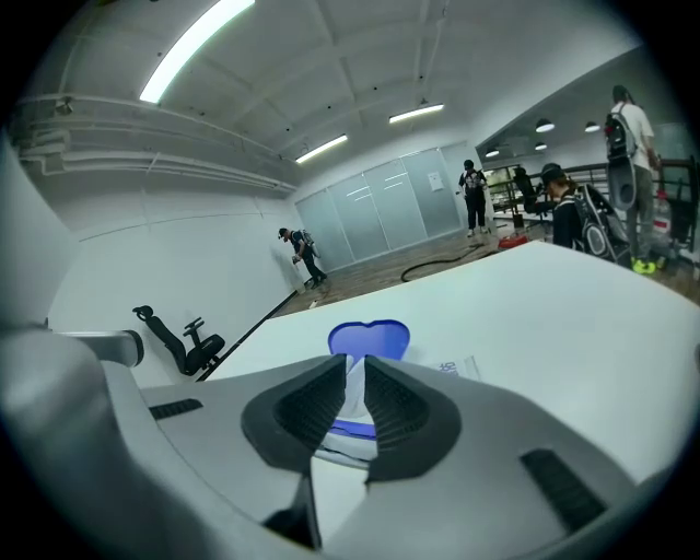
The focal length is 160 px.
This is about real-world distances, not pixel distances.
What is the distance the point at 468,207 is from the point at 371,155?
2.719m

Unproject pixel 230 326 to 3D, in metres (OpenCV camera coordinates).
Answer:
(-1.857, 0.734, 2.134)

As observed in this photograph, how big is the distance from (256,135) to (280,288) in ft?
11.180

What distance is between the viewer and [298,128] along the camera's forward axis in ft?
9.410

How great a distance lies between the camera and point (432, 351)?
0.621 ft

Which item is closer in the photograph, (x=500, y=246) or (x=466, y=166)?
(x=500, y=246)

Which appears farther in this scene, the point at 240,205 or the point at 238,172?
the point at 240,205

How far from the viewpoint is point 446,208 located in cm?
375.5

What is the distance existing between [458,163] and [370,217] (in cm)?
277.5

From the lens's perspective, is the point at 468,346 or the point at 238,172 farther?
the point at 238,172

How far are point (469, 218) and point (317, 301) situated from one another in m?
3.534

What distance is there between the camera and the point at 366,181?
3983 millimetres

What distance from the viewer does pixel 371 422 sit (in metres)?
0.108

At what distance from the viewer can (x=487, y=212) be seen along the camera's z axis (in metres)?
3.586

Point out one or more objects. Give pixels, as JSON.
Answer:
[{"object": "wipe", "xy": [352, 385]}]

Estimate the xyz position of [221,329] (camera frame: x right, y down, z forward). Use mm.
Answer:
(-1904, 750, 1986)

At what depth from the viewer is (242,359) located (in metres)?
0.335

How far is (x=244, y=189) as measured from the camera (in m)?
3.038
